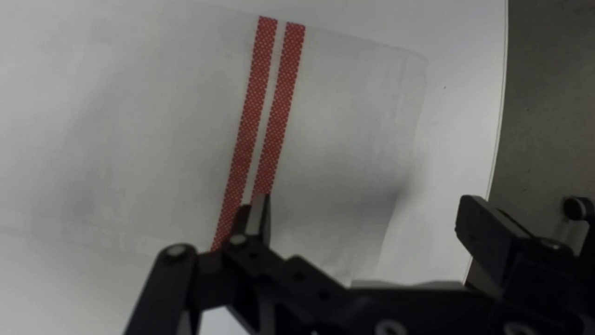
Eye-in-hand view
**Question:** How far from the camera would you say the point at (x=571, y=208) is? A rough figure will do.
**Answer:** Roughly 92 cm

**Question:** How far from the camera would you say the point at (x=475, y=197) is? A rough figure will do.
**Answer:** Roughly 15 cm

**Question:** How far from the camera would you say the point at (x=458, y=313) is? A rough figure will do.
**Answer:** Roughly 8 cm

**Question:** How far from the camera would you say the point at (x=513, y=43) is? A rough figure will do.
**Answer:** Roughly 94 cm

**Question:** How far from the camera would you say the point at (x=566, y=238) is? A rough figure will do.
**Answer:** Roughly 94 cm

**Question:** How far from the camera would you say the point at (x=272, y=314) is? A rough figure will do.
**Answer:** Roughly 9 cm

